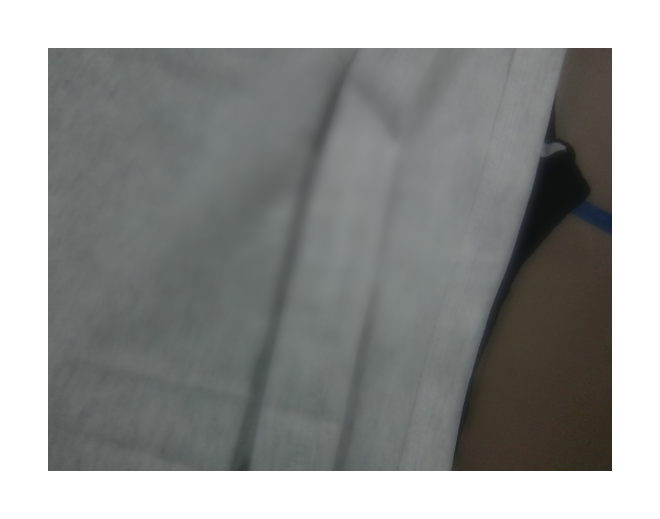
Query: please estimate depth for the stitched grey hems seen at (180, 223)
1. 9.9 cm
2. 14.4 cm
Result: 2
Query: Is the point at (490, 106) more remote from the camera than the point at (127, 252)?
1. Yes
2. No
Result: 1
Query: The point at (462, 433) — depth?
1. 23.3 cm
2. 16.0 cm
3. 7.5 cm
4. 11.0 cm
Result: 2
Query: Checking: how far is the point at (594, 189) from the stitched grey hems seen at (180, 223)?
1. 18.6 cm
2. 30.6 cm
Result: 1
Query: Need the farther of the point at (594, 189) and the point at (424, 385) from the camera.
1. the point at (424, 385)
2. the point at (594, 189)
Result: 2
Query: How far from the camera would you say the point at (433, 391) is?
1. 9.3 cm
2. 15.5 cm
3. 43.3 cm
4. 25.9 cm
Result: 2
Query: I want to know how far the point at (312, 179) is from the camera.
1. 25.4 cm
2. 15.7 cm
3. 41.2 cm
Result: 2
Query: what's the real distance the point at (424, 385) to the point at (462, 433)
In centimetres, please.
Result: 2.7 cm
